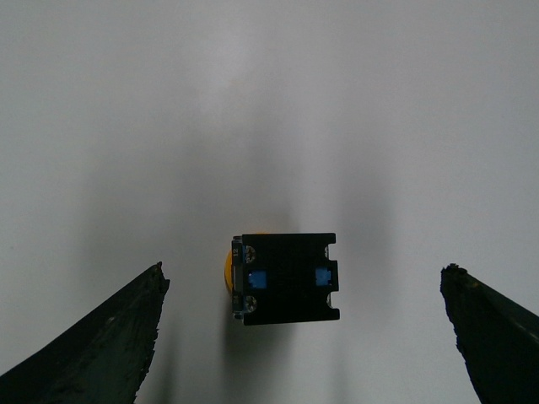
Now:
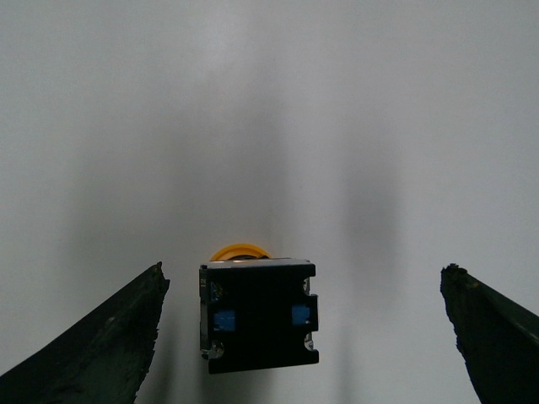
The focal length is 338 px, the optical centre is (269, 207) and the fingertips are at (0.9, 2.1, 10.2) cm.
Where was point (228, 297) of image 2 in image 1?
[260, 259]
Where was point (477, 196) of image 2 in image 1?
[473, 198]
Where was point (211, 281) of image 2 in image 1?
[246, 245]
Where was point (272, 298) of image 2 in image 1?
[298, 261]
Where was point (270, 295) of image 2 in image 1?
[297, 259]
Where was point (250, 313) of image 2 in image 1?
[279, 273]
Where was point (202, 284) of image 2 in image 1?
[235, 253]
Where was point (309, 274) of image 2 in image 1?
[330, 241]
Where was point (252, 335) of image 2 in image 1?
[281, 293]
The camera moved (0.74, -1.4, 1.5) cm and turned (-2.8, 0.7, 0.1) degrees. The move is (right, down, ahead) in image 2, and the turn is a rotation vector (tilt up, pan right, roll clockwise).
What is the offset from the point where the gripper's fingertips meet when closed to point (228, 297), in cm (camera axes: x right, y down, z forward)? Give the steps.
Match in image 1: (260, 259)
Lens distortion: small
Corrected for the turn = (260, 259) rotated by (2.8, -0.7, -0.1) degrees = (256, 242)
Shift in y = 242 - 297 = -55 px
Pixels from centre = 242 - 207 = 35 px
Depth = (focal length × move down - pixels from centre × move ahead) / shift = (338 × (-1.4) - 35 × 1.5) / (-55) = (-473.2 - 52.5) / (-55) = -525.7 / (-55) = 9.6 cm
Right of the camera = (x - centre x) × depth / focal length = (228 - 269) × 9.6 / 338 = -1.2 cm
Down from the camera = (y - centre y) × depth / focal length = (297 - 207) × 9.6 / 338 = 2.6 cm
Offset = (right, down, depth) - fingertips = (-1.2, 2.6, 9.6) - (0.9, 2.1, 10.2) = (-2.1, 0.5, -0.6) cm
Would closing now pinch that exact spot? maybe
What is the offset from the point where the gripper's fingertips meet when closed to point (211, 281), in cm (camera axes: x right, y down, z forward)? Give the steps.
Match in image 1: (246, 245)
Lens distortion: small
Corrected for the turn = (246, 245) rotated by (2.8, -0.7, -0.1) degrees = (242, 228)
Shift in y = 228 - 281 = -53 px
Pixels from centre = 228 - 207 = 21 px
Depth = (focal length × move down - pixels from centre × move ahead) / shift = (338 × (-1.4) - 21 × 1.5) / (-53) = (-473.2 - 31.5) / (-53) = -504.7 / (-53) = 9.5 cm
Right of the camera = (x - centre x) × depth / focal length = (211 - 269) × 9.5 / 338 = -1.6 cm
Down from the camera = (y - centre y) × depth / focal length = (281 - 207) × 9.5 / 338 = 2.1 cm
Offset = (right, down, depth) - fingertips = (-1.6, 2.1, 9.5) - (0.9, 2.1, 10.2) = (-2.5, 0.0, -0.7) cm
Would closing now pinch that exact spot? maybe
